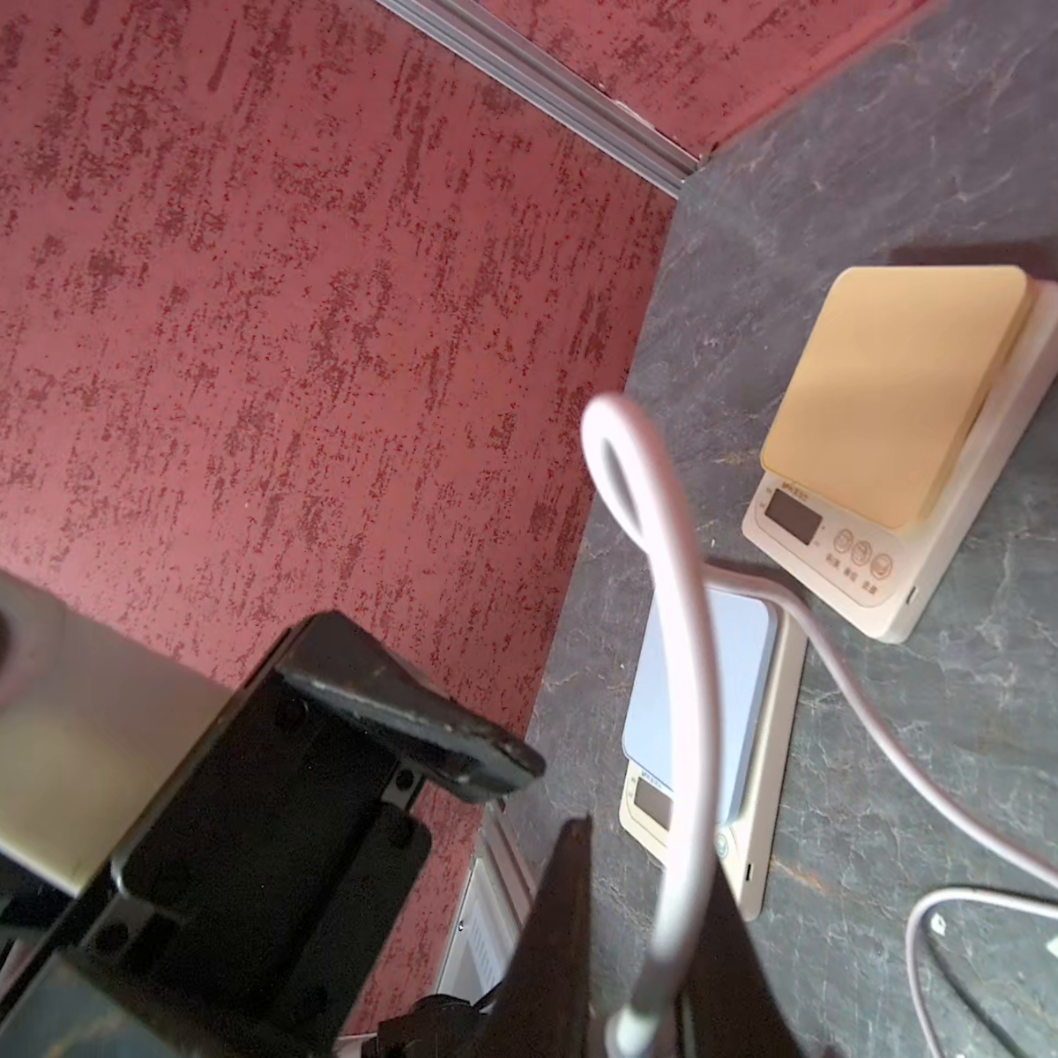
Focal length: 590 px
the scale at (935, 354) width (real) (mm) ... 132
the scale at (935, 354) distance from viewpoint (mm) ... 295
